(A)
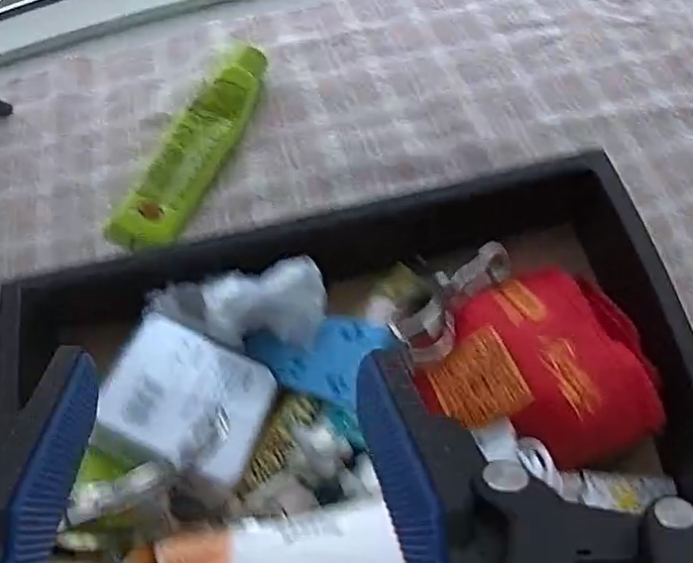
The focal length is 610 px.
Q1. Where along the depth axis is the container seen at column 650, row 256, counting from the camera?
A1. 27.4 cm

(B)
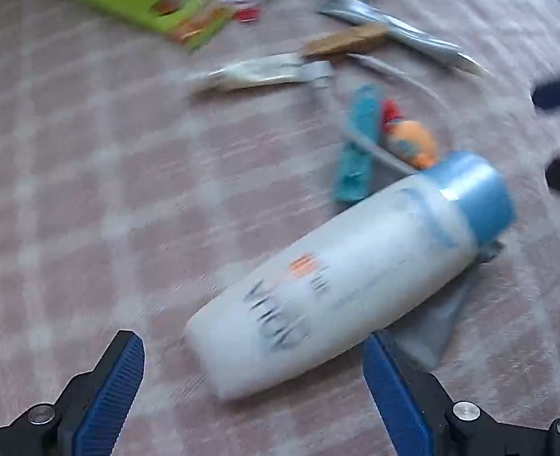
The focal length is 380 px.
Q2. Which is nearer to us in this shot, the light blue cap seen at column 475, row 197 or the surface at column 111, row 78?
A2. the light blue cap seen at column 475, row 197

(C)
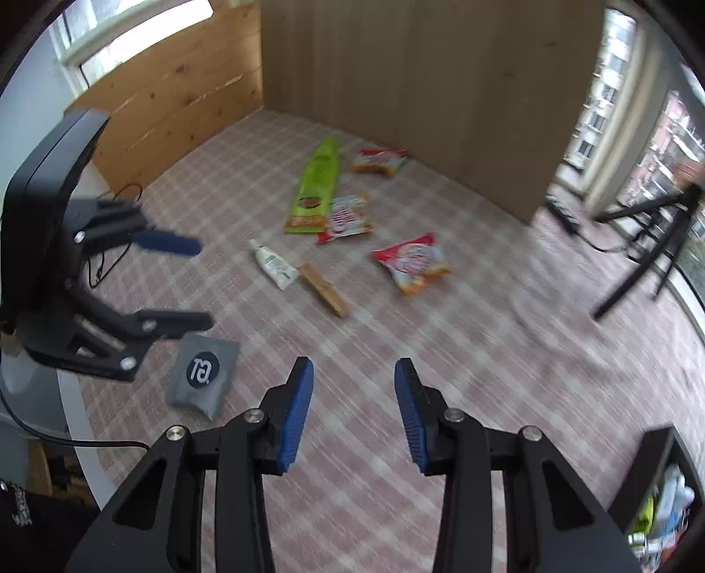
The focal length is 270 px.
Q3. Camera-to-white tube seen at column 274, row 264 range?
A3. 25.4 cm

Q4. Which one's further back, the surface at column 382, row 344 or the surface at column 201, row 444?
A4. the surface at column 382, row 344

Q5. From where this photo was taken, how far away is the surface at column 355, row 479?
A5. 16.7 cm

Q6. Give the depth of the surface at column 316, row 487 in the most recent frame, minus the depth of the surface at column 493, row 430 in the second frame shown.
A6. 9.9 cm

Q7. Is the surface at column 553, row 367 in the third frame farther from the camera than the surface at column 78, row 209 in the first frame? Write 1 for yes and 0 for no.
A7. 0

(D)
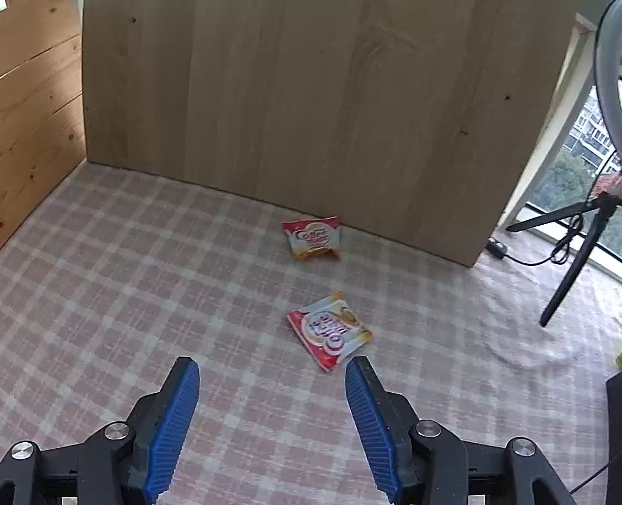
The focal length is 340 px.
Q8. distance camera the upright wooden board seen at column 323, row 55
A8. 28.3 cm

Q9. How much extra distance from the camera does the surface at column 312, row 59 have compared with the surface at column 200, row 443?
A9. 7.6 cm

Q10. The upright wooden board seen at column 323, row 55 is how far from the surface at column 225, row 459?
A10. 35.2 cm

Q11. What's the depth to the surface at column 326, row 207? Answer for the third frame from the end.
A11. 17.0 cm

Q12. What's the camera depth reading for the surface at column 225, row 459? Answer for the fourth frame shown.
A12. 20.6 cm

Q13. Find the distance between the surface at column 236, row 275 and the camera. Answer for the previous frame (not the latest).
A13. 25.9 cm

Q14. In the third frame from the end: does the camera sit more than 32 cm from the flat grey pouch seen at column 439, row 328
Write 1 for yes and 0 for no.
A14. 0

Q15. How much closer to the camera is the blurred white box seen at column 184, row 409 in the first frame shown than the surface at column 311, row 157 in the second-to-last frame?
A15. 7.4 cm

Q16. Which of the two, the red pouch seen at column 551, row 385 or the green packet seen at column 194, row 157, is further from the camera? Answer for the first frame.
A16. the green packet

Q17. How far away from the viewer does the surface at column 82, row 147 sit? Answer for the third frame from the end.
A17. 17.2 cm

